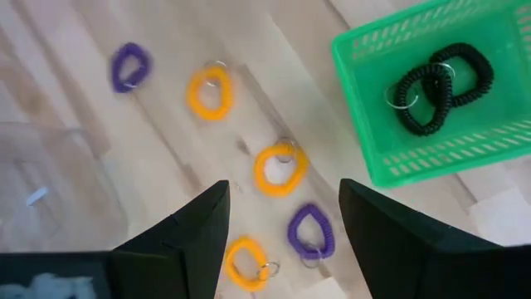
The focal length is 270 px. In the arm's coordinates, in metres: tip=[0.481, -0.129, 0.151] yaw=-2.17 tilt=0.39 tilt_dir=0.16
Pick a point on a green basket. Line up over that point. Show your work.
Green basket: at (484, 136)
Going straight down, the gripper lands at: (320, 156)
Error right in the image ≈ 0.126 m
Error up in the image ≈ 0.021 m
Image right, in the arm's axes = (cos(yaw), sin(yaw)) = (cos(-2.17), sin(-2.17)) = (-0.564, -0.826)
Image up, in the arm's axes = (-sin(yaw), cos(yaw)) = (0.826, -0.564)
Move = error right × image right + error up × image up = 0.126 × (-0.564, -0.826) + 0.021 × (0.826, -0.564) = (-0.054, -0.116) m
Goal = tip + move = (0.481, -0.129) + (-0.054, -0.116) = (0.427, -0.245) m
Length of the move = √((-0.054)² + (-0.116)²) = 0.128 m
Lined up before moving (within 0.02 m)? 0.128 ≥ 0.02, so no
